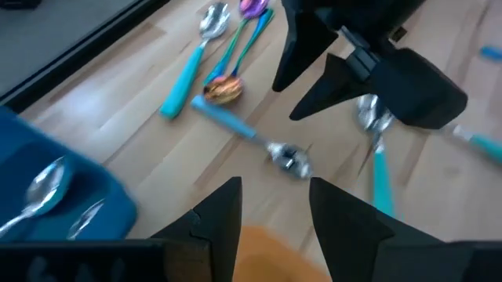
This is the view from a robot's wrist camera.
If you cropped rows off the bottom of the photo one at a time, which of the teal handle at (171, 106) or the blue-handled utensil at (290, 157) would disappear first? the blue-handled utensil
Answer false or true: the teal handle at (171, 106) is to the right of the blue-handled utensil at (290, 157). false
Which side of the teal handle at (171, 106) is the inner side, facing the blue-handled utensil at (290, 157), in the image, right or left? right
